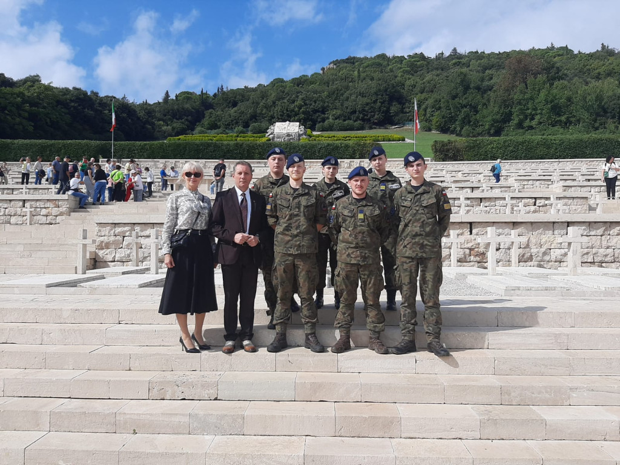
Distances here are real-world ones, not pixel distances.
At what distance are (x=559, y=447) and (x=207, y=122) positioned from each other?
6815 cm

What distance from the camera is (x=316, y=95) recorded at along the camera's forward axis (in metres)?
69.5

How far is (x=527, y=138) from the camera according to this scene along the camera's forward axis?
3155 centimetres

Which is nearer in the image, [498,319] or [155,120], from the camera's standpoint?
[498,319]

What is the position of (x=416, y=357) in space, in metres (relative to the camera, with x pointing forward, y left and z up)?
(4.20, -0.99, -1.16)

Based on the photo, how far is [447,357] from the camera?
4.21 metres

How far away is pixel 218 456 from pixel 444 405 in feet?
6.13

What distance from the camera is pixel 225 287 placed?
4422 millimetres

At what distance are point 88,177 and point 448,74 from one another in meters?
71.2

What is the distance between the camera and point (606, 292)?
6191mm

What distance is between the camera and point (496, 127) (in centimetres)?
5122

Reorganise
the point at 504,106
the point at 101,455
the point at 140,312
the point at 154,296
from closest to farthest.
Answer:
the point at 101,455, the point at 140,312, the point at 154,296, the point at 504,106

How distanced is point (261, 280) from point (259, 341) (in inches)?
128

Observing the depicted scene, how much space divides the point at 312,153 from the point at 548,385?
30282mm

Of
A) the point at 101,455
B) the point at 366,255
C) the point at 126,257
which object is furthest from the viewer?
the point at 126,257

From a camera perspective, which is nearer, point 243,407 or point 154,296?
point 243,407

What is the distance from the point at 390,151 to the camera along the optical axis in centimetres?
3750

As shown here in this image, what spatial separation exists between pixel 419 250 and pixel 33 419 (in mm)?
3634

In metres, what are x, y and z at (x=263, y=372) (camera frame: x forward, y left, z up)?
(4.19, 0.43, -1.30)

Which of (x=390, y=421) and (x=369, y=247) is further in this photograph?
(x=369, y=247)

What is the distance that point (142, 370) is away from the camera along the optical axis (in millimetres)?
4297

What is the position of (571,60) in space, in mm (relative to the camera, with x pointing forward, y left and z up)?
(65875, -38089, 24967)

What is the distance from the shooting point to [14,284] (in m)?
6.79
